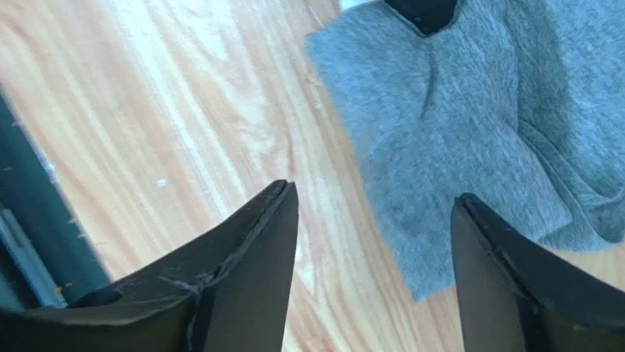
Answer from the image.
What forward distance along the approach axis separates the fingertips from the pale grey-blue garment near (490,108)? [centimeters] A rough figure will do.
4
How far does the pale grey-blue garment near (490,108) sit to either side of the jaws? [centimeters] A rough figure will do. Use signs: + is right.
4
